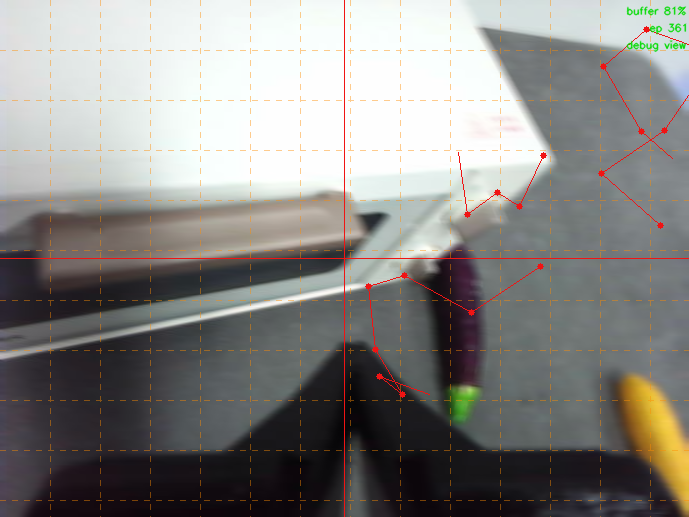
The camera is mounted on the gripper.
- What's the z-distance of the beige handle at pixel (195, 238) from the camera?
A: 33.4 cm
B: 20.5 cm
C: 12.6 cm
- B
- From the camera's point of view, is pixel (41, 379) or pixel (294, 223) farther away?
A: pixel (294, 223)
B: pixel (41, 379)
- B
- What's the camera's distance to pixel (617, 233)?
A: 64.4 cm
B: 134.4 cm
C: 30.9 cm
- A
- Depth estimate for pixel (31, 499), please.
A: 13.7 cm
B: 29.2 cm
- B
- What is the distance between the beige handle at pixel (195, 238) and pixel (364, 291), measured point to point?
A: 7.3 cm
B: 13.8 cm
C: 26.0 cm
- C
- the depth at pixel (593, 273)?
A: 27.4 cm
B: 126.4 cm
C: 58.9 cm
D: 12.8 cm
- C
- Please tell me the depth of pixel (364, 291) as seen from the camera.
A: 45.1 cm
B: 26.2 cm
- A
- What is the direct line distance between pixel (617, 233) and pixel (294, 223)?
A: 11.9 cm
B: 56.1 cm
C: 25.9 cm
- B
